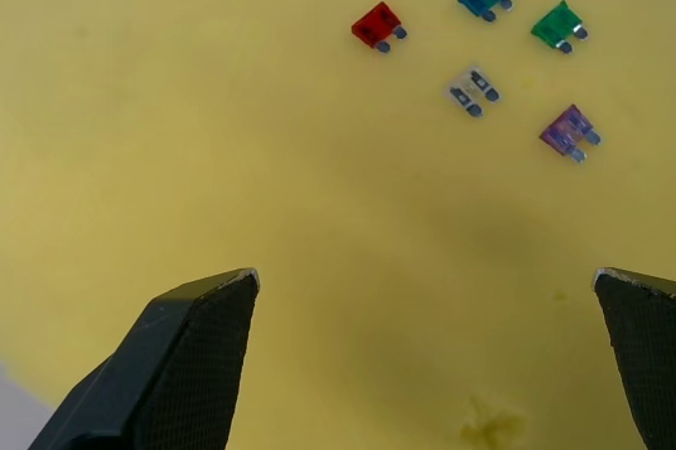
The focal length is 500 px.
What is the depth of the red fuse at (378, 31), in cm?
22.1
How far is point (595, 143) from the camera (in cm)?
19.2
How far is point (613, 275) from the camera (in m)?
0.094
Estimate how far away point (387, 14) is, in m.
0.211
